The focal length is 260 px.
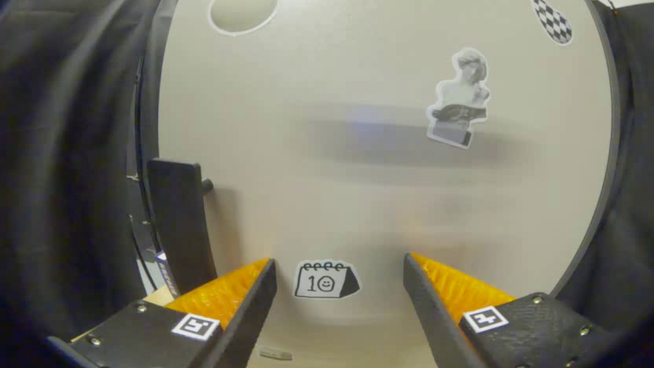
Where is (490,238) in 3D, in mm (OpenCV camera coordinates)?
(106, 44, 142)

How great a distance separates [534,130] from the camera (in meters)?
0.123

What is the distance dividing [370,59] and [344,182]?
78 millimetres

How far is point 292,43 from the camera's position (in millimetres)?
121

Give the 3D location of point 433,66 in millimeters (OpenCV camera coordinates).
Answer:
(59, -73, 119)

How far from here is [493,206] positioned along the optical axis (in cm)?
13.7

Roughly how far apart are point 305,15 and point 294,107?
64mm

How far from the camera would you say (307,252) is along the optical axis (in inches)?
5.96

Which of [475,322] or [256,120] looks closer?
[475,322]

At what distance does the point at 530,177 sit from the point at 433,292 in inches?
4.28

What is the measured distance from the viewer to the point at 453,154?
5.14 inches

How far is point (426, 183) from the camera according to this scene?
13.6 cm

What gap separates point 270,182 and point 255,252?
0.177 feet

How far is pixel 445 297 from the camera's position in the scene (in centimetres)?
9.6

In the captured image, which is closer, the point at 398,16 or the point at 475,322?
the point at 475,322

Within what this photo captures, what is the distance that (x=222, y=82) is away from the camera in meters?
0.129

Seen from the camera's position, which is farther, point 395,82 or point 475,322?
point 395,82

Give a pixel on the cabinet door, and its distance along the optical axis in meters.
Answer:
(380, 126), 0.130 meters
